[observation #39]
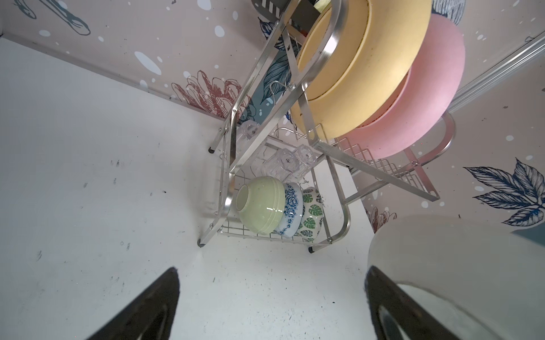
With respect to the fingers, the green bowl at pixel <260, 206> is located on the left.
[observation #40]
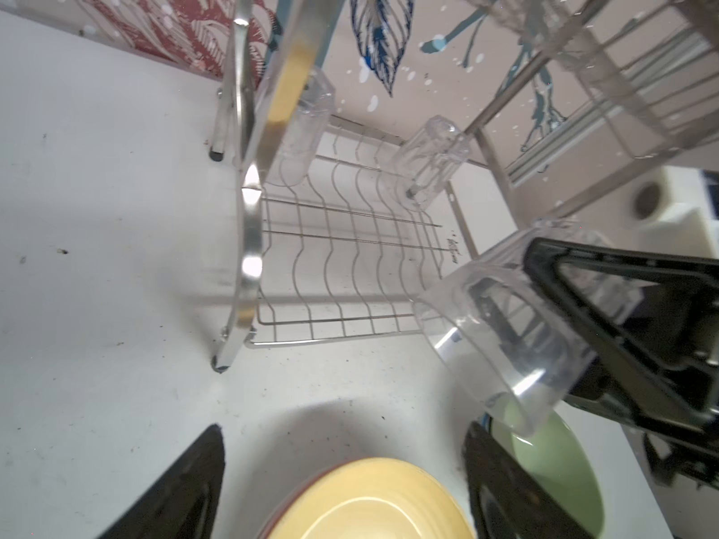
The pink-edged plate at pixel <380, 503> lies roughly 199mm from the fingertips.
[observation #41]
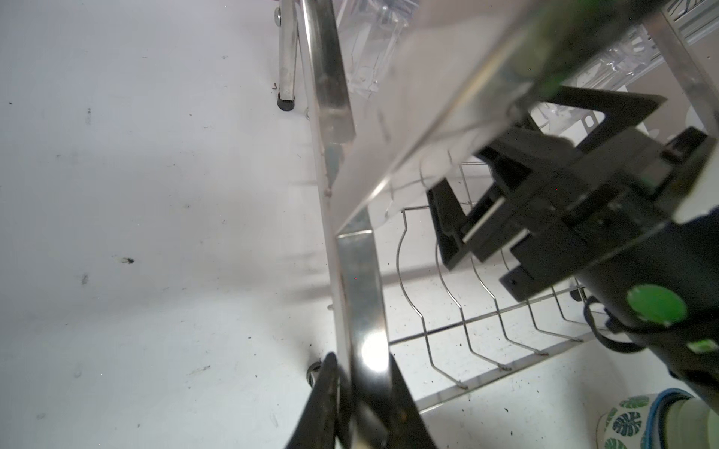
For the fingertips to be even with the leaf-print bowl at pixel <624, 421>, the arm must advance 61mm.
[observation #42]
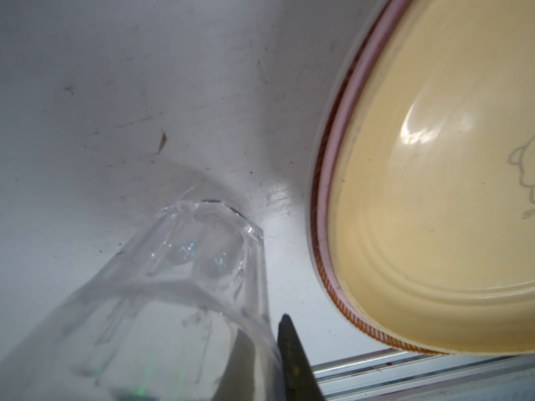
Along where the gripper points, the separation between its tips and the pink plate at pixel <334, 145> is 6mm.
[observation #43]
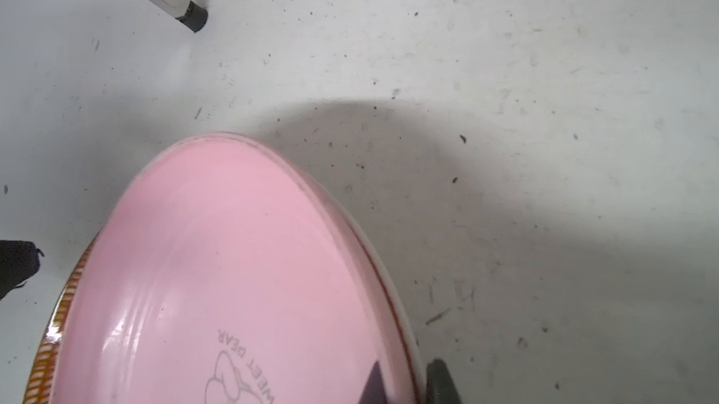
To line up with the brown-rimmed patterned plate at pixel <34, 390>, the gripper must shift left.
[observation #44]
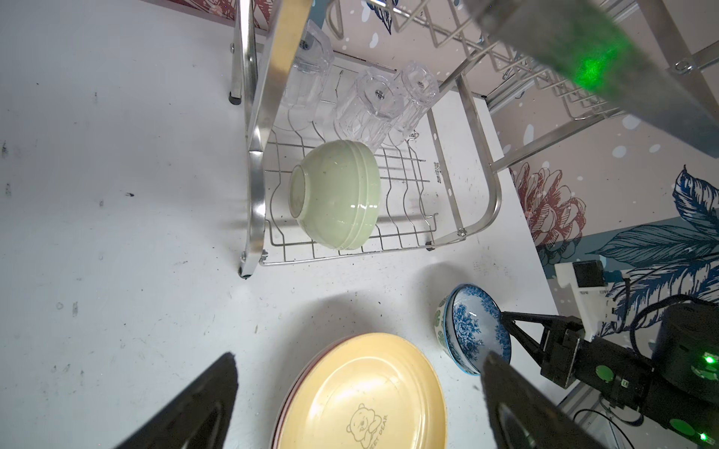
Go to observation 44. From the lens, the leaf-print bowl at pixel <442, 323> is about 371mm away.
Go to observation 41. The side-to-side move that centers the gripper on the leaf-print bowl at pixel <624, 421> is 239mm right.
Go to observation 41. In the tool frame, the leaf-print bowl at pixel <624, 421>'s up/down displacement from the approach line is 165mm down.
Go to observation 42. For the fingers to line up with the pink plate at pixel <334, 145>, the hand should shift 22mm right.
